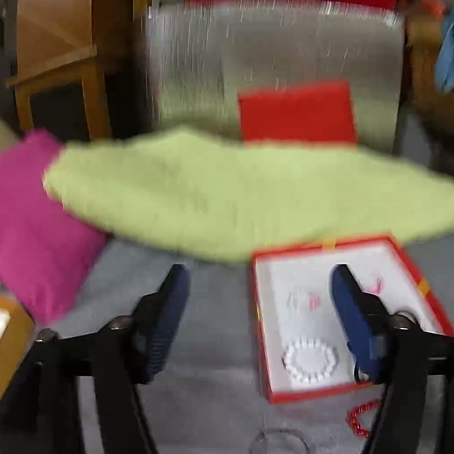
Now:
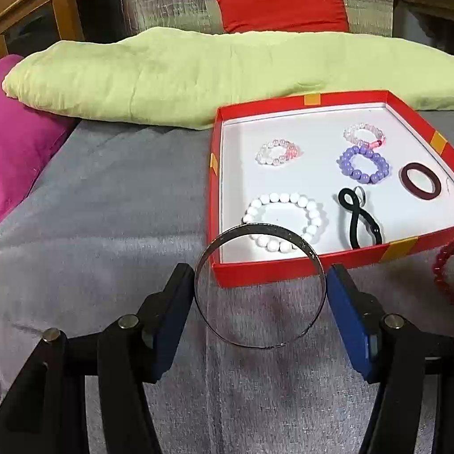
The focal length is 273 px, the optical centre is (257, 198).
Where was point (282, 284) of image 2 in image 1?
[311, 403]
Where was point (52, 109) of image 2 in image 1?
[98, 226]
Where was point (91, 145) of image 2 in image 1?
[134, 261]
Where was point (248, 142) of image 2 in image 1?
[279, 285]
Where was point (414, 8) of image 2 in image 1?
[416, 116]
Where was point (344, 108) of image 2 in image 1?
[353, 250]
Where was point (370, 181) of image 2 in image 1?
hidden
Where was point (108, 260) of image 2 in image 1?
[181, 383]
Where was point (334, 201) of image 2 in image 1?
[344, 344]
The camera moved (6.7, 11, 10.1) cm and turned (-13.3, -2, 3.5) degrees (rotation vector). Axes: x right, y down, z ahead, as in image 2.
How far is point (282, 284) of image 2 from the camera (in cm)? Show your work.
Same point in image 1: (311, 403)
Lens distortion: too large to triangulate
Estimated depth ≈ 19.5 cm
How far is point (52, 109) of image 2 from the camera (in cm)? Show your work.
Same point in image 1: (98, 226)
Lens distortion: too large to triangulate
Estimated depth ≈ 33.9 cm
